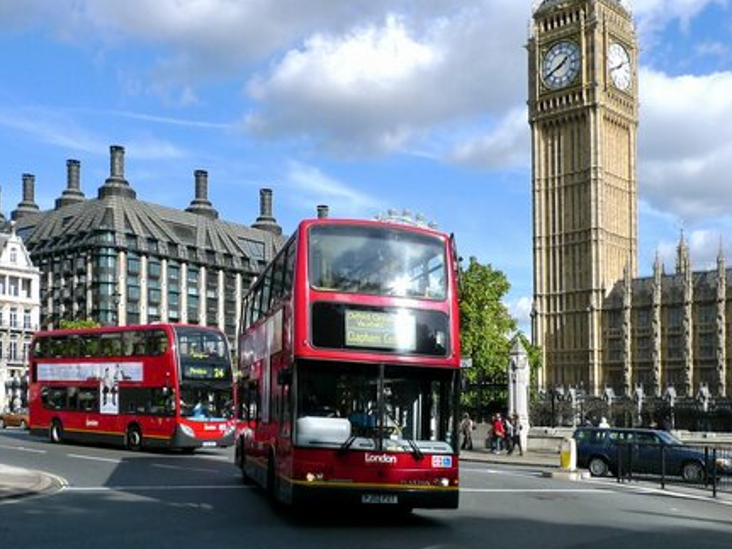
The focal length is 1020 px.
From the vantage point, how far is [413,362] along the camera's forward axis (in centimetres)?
1392

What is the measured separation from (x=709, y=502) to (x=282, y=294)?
420 inches

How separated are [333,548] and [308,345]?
2.88m

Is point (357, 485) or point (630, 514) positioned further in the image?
point (630, 514)

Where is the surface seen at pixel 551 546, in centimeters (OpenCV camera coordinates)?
(224, 328, 1233)

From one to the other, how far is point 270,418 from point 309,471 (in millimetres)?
2745

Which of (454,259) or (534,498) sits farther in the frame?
(534,498)

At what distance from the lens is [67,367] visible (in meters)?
33.6

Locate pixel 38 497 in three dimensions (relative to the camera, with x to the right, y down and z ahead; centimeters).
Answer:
(-574, 390, 1789)

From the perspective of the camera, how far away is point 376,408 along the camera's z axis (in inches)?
552

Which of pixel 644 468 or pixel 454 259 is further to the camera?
pixel 644 468

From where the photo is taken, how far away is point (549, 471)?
27321 mm

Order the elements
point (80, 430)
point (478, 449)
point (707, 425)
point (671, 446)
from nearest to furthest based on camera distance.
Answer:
point (671, 446) < point (80, 430) < point (478, 449) < point (707, 425)

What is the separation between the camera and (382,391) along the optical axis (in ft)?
45.6

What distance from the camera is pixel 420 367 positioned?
555 inches

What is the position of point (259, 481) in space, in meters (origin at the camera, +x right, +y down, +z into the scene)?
(-1.91, 3.70, 18.25)

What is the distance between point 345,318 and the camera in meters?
13.9

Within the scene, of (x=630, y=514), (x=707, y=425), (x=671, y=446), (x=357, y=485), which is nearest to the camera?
(x=357, y=485)

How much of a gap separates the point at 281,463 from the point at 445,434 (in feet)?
8.68

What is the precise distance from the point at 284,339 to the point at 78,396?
20516 millimetres

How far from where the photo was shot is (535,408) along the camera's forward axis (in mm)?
50857

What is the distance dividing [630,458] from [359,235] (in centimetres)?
1386

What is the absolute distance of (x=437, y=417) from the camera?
1433 centimetres
